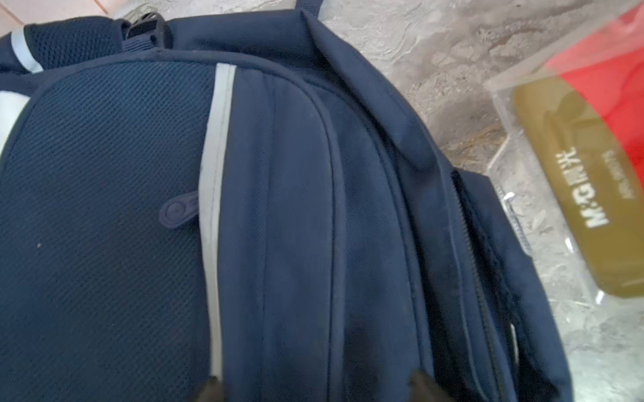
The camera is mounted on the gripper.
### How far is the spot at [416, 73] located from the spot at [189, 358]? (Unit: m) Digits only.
0.228

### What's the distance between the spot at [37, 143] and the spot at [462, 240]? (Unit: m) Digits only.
0.198

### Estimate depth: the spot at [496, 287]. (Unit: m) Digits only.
0.124

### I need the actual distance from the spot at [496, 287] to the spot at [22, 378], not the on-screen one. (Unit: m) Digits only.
0.195

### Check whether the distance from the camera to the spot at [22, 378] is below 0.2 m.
yes

